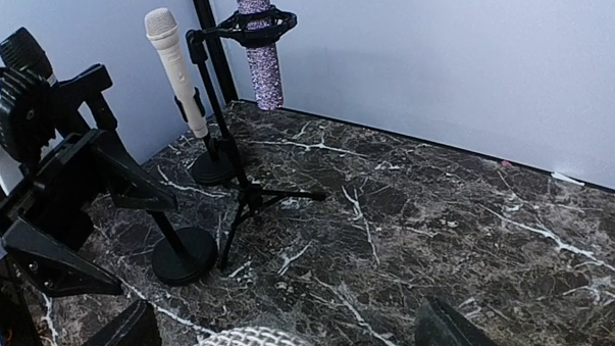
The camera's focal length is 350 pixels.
Q1. Tell me which way, left or right, the TCP should go for the small stand at (251, 194).
A1. The answer is left.

Q2. How far ahead of the fingertips, along the gripper's axis, is the small stand at (251, 194)?
A2. Still 37.6 centimetres.

